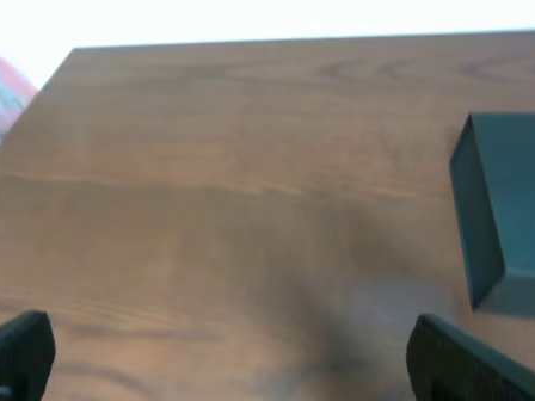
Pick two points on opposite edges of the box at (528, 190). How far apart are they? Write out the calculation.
Real span: about 18.8 cm
Opposite edges: (528, 115), (528, 315)
Apparent span = 315 - 115 = 200 px
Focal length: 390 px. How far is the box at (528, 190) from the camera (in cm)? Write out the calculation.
Distance = focal length * real span / apparent span = 390 * 18.8 / 200 = 36.7 cm
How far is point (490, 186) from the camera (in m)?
0.33
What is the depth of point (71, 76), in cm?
72.6
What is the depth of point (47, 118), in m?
0.65
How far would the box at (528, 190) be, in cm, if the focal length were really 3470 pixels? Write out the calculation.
Distance = focal length * real span / apparent span = 3470 * 18.8 / 200 = 326.2 cm
